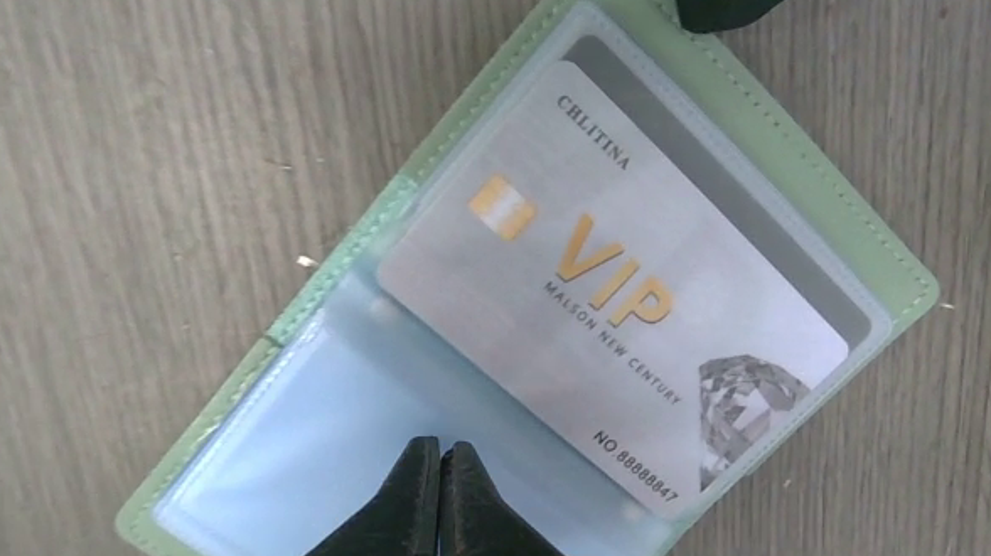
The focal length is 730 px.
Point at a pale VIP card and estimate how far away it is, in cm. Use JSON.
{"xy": [572, 265], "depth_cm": 14.2}
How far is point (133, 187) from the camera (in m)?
0.143
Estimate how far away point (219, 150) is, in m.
0.143
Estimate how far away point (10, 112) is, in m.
0.138
